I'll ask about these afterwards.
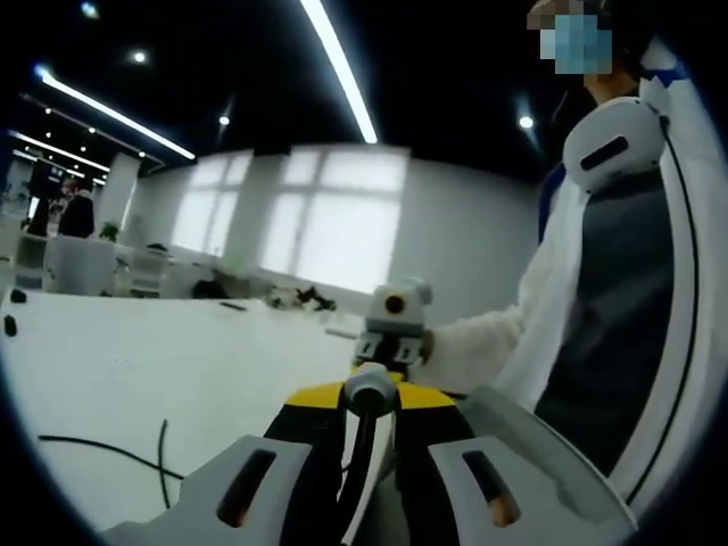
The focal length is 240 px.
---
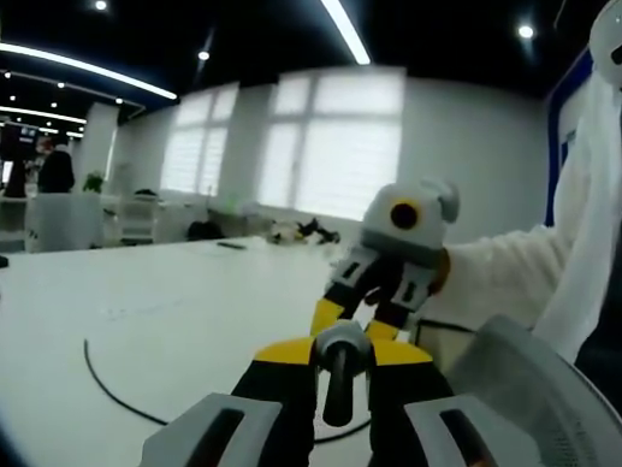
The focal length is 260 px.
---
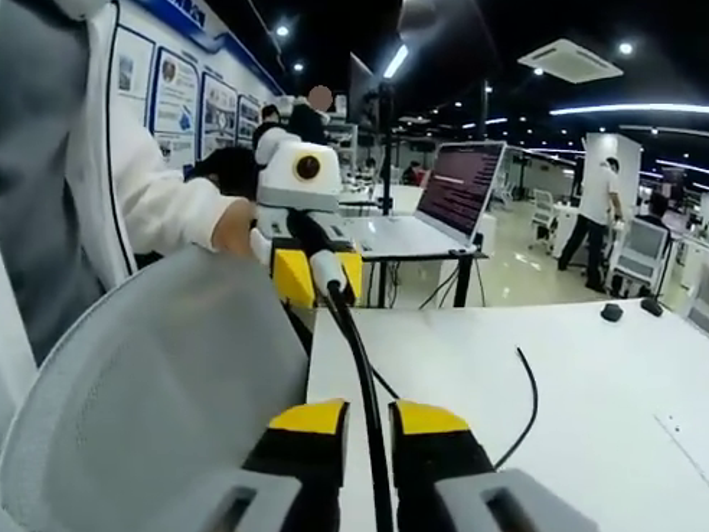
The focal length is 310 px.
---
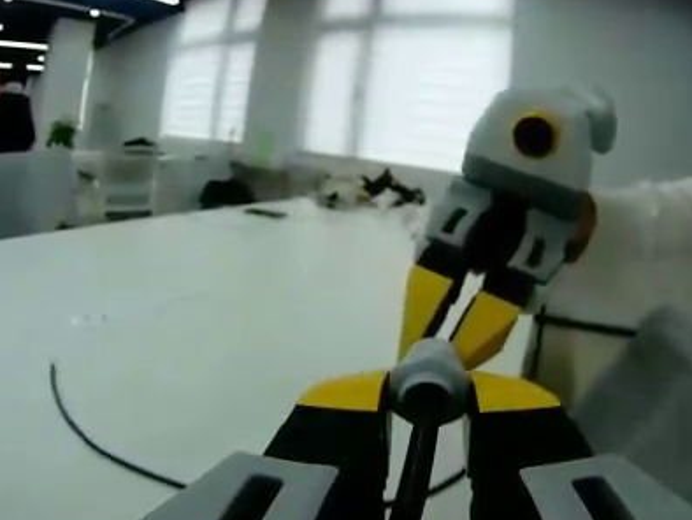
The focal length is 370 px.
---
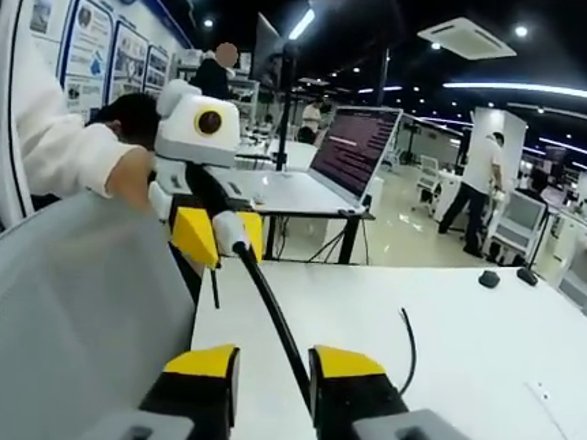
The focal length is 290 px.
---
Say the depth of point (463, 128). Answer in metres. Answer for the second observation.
roughly 2.02 metres

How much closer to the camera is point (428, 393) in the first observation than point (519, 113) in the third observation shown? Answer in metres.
4.36 metres

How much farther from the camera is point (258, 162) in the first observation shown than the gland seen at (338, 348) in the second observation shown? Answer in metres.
2.82 metres

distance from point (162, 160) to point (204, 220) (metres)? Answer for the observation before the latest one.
roughly 2.00 metres

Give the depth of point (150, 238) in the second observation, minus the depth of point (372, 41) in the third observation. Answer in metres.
-0.46 metres

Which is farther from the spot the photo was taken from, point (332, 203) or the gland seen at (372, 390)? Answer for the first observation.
point (332, 203)

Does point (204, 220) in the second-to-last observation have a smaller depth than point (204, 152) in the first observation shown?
yes

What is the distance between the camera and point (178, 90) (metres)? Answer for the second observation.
roughly 3.60 metres

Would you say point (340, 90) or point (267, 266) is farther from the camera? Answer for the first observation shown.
point (267, 266)

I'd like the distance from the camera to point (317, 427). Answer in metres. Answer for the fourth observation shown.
roughly 0.08 metres

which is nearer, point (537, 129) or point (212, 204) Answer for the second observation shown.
point (537, 129)

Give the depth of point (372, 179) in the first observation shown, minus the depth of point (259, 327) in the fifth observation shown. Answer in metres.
2.17 metres

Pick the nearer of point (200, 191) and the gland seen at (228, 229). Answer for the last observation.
the gland seen at (228, 229)

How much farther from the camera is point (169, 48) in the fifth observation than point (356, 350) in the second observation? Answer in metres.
3.14 metres

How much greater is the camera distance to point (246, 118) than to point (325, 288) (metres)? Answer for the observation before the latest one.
roughly 2.36 metres

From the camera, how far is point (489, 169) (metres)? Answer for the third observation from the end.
roughly 0.59 metres

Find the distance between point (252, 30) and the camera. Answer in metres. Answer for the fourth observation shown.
roughly 2.95 metres

